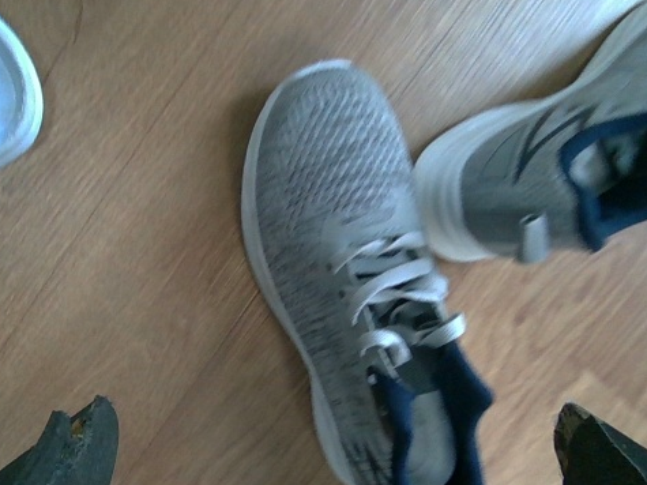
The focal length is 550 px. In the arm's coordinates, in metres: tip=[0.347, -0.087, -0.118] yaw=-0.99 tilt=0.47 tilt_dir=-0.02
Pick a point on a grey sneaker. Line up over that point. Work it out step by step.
Grey sneaker: pixel (353, 285)
Spot straight below the gripper: (187, 284)
Offset right in the image ≈ 0.063 m
Offset up in the image ≈ 0.010 m
Image right, in the arm's axes = (cos(yaw), sin(yaw)) = (cos(-0.99), sin(-0.99)) = (0.549, -0.836)
Image up, in the arm's axes = (-sin(yaw), cos(yaw)) = (0.836, 0.549)
Move = offset right × image right + offset up × image up = 0.063 × (0.549, -0.836) + 0.010 × (0.836, 0.549) = (0.043, -0.047) m
Target = tip + move = (0.347, -0.087) + (0.043, -0.047) = (0.390, -0.134) m
Length of the move = √(0.043² + (-0.047)²) = 0.064 m
Lined up to begin with (within 0.02 m)? 0.064 ≥ 0.02, so no
